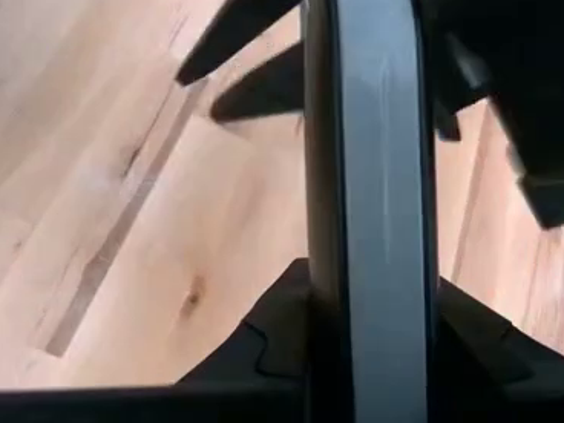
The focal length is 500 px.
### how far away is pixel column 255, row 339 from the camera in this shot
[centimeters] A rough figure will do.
It's about 7 cm away.

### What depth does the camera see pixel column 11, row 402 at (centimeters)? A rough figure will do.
The camera is 4 cm from pixel column 11, row 402.

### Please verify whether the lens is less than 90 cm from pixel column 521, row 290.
Yes

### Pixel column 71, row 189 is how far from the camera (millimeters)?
Roughly 293 mm from the viewpoint.

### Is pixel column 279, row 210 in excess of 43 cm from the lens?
No

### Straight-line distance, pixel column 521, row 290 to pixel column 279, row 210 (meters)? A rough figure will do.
Somewhere around 0.22 m.

